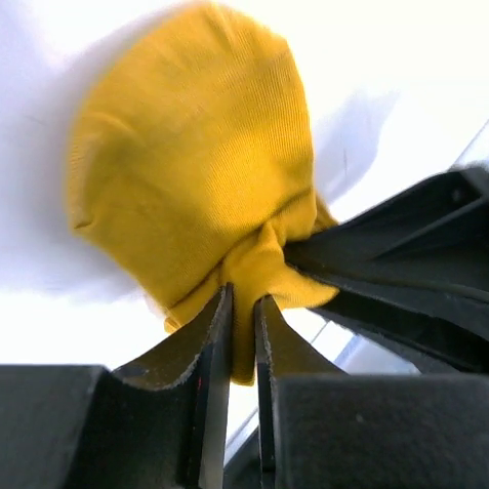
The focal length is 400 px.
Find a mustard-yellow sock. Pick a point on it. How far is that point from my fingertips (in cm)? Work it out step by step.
Where the fingertips would meet: at (244, 296), depth: about 14.9 cm
Mustard-yellow sock: at (191, 185), depth: about 12.8 cm
Ahead = object depth - fingertip depth = 12.8 - 14.9 = -2.1 cm
Right of the fingertips: about -1.6 cm
Down from the fingertips: about -3.8 cm
Distance = sqrt(ahead^2 + right^2 + down^2) = sqrt((-2.1)^2 + (-1.6)^2 + (-3.8)^2) = 4.6 cm
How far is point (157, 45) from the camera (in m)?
0.099
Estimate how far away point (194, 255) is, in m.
0.144
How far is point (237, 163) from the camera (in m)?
0.136
